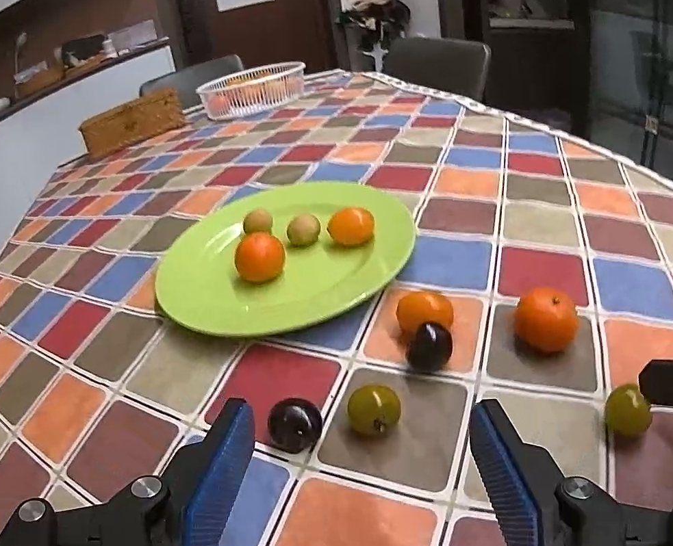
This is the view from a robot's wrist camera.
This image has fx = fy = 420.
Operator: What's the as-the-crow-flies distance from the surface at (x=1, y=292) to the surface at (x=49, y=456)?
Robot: around 34.4 centimetres
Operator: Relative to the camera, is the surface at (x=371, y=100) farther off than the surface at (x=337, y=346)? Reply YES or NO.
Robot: YES
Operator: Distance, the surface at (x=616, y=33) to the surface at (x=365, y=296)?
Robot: around 143.4 centimetres
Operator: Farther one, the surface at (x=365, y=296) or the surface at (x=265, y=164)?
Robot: the surface at (x=265, y=164)
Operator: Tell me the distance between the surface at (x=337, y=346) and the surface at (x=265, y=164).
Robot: around 37.2 centimetres
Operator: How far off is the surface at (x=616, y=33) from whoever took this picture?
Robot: around 100.8 centimetres
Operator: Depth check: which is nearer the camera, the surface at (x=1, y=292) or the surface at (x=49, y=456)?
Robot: the surface at (x=49, y=456)
